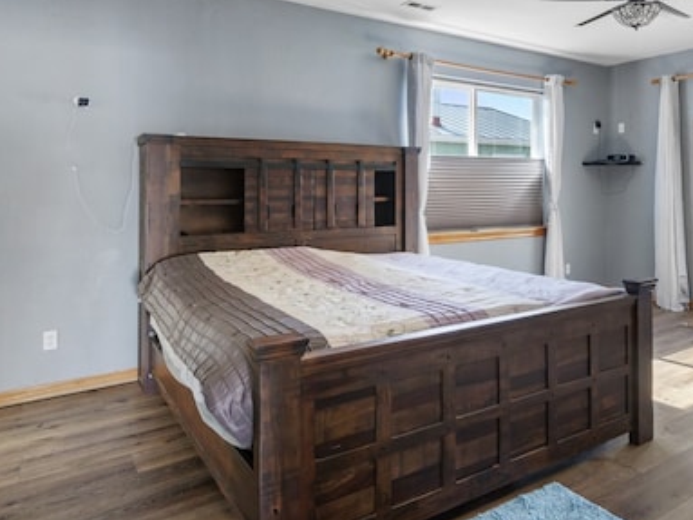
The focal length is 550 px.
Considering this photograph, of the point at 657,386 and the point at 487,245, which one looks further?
the point at 487,245

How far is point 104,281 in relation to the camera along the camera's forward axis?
3878mm

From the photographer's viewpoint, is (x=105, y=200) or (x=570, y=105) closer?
(x=105, y=200)

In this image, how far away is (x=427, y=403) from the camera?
2006 mm

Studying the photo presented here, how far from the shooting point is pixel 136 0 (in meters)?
3.81

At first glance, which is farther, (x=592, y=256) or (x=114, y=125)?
(x=592, y=256)

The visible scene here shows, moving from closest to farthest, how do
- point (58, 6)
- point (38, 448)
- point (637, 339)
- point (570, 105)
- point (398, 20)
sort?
point (637, 339), point (38, 448), point (58, 6), point (398, 20), point (570, 105)

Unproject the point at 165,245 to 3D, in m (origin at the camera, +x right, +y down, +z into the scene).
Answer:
(-1.13, -0.10, 3.72)

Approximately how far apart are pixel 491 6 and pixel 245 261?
2793mm

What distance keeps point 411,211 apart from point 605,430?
8.00 ft

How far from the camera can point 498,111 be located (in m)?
5.43

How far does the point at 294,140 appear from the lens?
431cm

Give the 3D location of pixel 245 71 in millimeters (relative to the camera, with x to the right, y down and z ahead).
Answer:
(-726, -1404, 4138)

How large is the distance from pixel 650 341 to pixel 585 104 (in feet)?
13.7

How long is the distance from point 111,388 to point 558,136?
464 centimetres

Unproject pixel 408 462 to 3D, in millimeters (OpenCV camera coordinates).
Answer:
(232, 722, 1990)

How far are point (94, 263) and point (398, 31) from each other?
303 centimetres

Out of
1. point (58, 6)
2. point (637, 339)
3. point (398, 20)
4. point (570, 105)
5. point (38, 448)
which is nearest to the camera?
point (637, 339)

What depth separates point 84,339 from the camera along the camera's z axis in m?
3.85

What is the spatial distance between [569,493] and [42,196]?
3.41 m

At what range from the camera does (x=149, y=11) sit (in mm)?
3848

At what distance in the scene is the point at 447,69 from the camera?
5.00 m

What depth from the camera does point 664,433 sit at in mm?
2708
